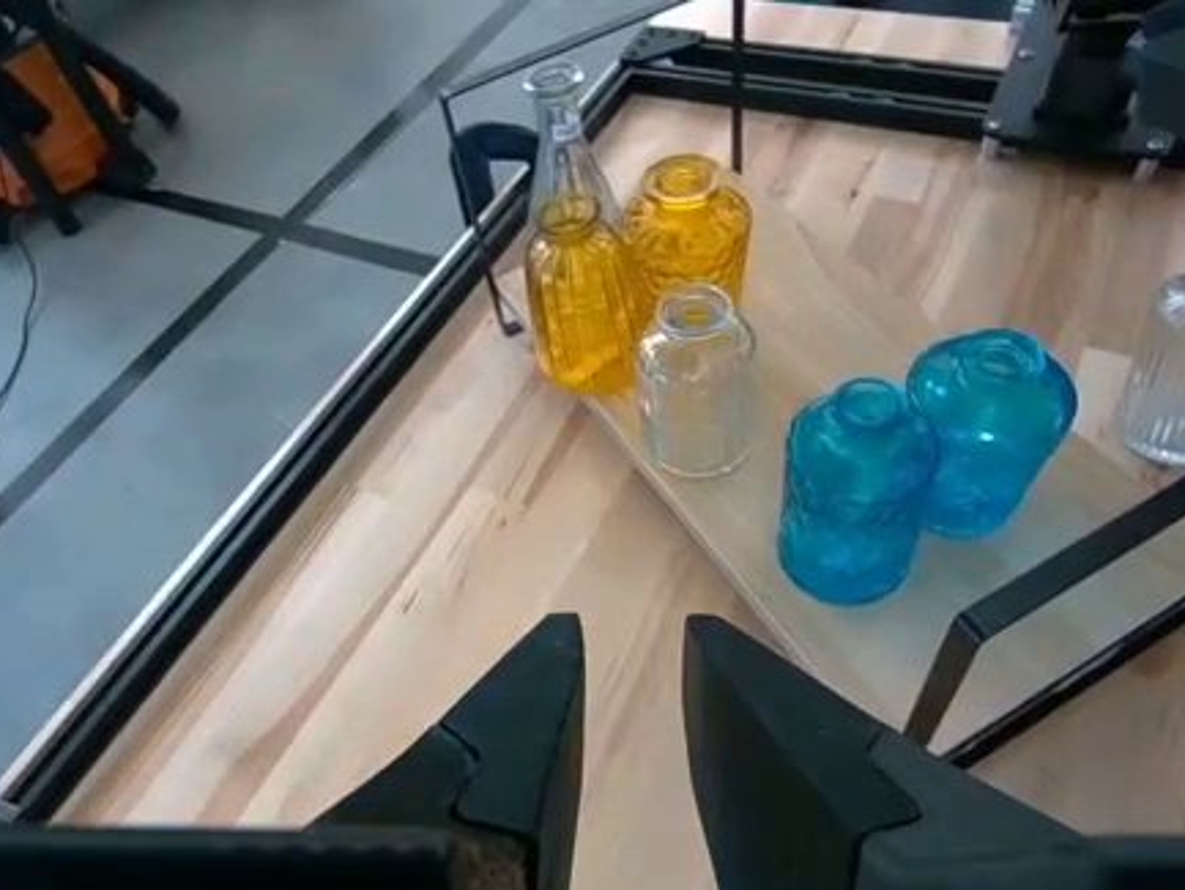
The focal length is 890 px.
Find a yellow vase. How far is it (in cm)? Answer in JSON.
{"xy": [584, 277], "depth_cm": 46.8}
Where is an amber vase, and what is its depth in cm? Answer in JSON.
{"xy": [685, 217], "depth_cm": 47.2}
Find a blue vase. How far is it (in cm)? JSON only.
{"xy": [989, 387], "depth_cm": 36.9}
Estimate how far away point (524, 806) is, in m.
0.061
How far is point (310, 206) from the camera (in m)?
2.279
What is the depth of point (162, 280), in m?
2.179
